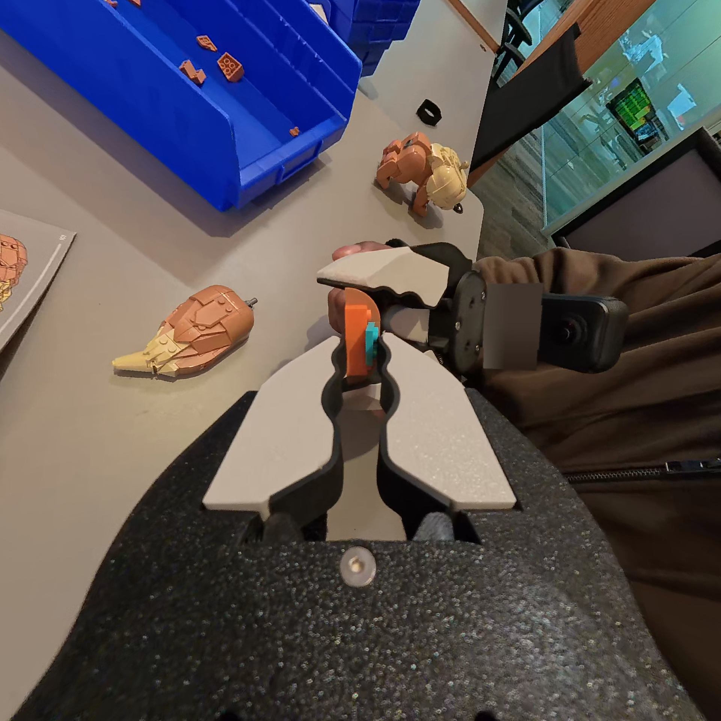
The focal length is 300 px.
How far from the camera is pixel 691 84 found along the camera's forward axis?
261.7 cm

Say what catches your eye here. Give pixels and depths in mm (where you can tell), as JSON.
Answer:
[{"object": "instruction booklet", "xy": [31, 273], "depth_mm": 205}, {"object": "grey table", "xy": [78, 429], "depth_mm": 194}, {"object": "black ring", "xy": [429, 113]}, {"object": "blue bin", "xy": [175, 97], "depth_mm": 215}]

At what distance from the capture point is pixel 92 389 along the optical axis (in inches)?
8.04

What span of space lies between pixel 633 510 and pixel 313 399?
30.0 centimetres

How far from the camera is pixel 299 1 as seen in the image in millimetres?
306

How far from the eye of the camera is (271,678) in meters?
0.039

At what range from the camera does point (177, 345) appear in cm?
21.6

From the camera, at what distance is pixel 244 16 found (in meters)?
0.331

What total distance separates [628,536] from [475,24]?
180.6cm

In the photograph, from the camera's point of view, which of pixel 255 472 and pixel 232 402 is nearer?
pixel 255 472

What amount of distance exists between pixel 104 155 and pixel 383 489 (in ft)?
1.175

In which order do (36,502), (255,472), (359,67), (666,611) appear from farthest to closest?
(359,67) > (666,611) > (36,502) > (255,472)

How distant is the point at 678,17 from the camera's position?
2.688 m

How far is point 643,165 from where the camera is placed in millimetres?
2306

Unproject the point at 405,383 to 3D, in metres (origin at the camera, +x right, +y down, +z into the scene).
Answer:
(0.014, 0.007, 0.097)

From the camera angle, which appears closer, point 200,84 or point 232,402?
point 232,402

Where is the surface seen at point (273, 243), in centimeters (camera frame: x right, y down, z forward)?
(-9.1, -12.2, 31.6)

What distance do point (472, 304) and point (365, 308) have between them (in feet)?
0.357
